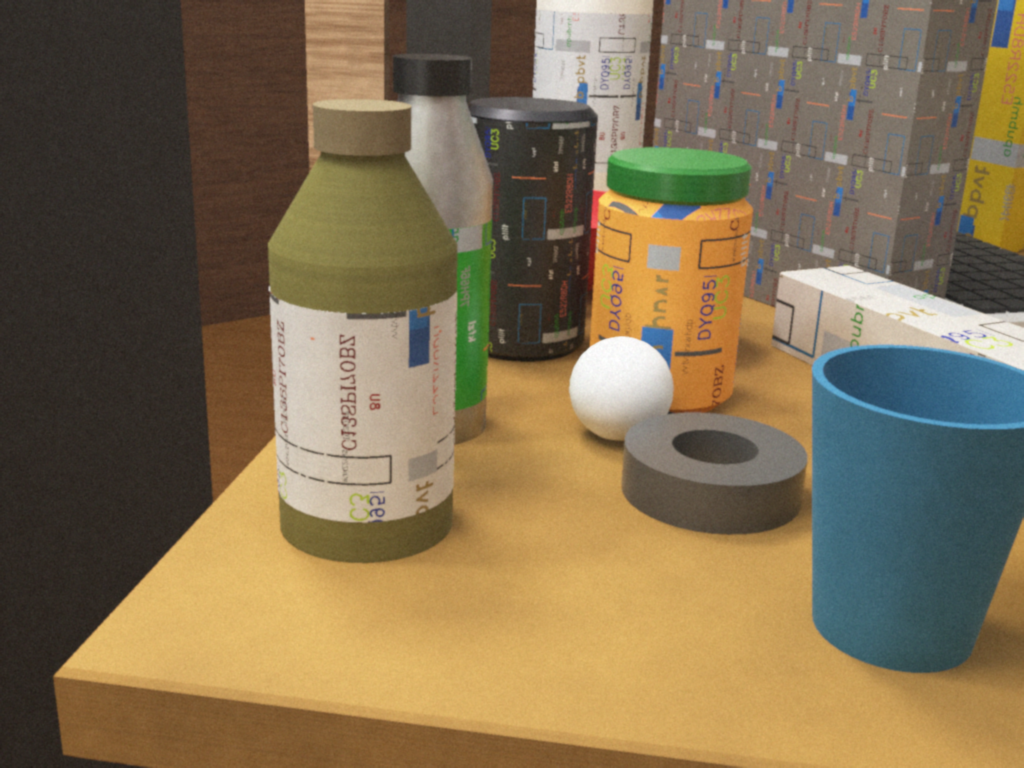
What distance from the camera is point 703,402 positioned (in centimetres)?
48.7

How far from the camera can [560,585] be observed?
35.4 centimetres

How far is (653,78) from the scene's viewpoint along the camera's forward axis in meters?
4.458

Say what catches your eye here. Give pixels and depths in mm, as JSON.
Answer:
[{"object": "bottle", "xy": [363, 345], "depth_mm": 337}, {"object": "can", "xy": [538, 222], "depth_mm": 526}]

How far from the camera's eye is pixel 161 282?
1.110m

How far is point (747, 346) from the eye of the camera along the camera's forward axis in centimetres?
59.0

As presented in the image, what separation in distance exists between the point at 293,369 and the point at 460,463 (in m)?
0.109

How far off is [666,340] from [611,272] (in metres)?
0.038

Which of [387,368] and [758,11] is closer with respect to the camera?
[387,368]

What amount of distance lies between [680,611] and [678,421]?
0.363 ft

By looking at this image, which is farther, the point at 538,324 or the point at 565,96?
the point at 565,96

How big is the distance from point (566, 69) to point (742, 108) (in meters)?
0.207

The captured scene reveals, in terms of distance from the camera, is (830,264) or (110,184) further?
(110,184)

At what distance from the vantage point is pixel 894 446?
0.945 feet

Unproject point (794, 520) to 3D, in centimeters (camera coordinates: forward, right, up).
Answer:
(40.2, 10.2, -4.9)

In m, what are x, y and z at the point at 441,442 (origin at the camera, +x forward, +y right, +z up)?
(0.365, -0.023, -0.019)

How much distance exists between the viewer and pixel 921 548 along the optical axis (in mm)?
297

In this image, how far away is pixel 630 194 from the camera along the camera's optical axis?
0.464m
